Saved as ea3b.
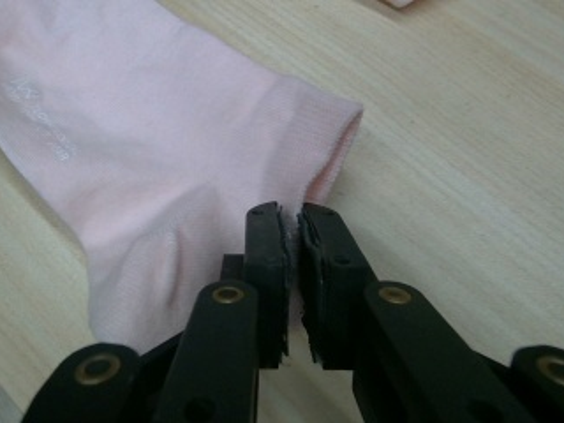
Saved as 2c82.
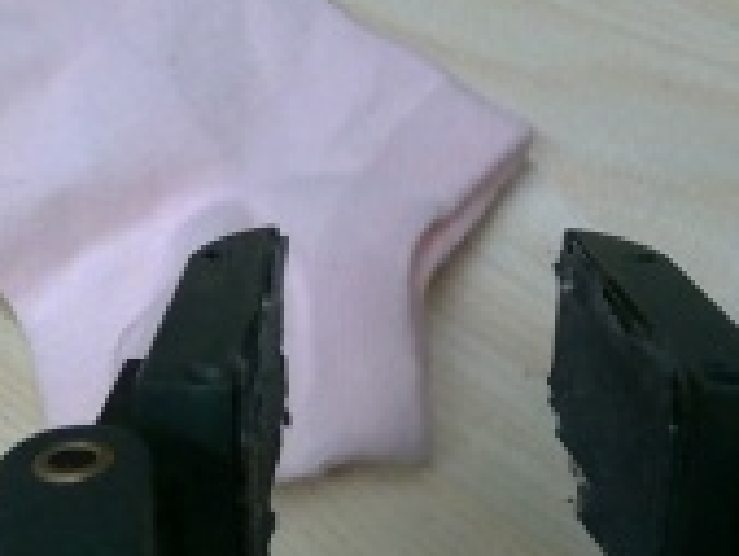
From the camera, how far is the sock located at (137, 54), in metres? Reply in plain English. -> It's roughly 0.174 metres from the lens.
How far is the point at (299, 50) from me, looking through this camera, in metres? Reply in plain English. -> That's 0.174 metres.
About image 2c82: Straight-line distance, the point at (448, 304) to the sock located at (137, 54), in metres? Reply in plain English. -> Straight line: 0.074 metres.
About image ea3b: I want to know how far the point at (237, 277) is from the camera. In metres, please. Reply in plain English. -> Its depth is about 0.083 metres.
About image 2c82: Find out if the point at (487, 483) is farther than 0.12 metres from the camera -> Yes.
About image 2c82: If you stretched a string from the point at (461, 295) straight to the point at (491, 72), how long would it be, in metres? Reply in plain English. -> About 0.043 metres, straight-line.
